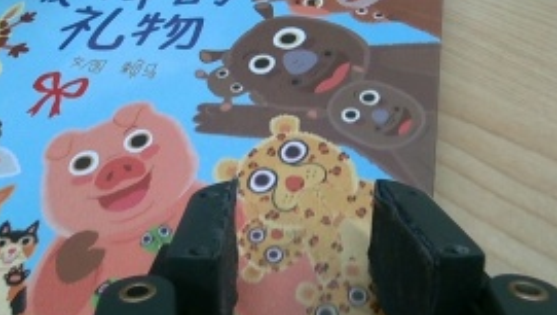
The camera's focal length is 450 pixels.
I need the actual distance from the surface at x=46, y=106 to the surface at x=364, y=130, not the on-screen one. No need to be exact. Spell it out. Answer: eleven centimetres
what's the real distance the surface at x=329, y=169 to the surface at x=469, y=186
No need to be exact. Spell it out. Answer: five centimetres
What is the distance between the camera and the surface at x=15, y=62? No need to be exact. Spell it out. Answer: eighteen centimetres
Which object has the greater depth, the surface at x=325, y=192 or the surface at x=469, y=186? Answer: the surface at x=469, y=186
From the camera's point of view, how much farther is the surface at x=46, y=106 than the surface at x=336, y=136? No need to be exact. Spell it out. Answer: two centimetres
What's the camera's distance to the surface at x=329, y=169? No need to be exact. Spell it out. Answer: thirteen centimetres
How far from the camera would you say the surface at x=364, y=130 is? No need to be exact. Spell it out. Answer: fourteen centimetres
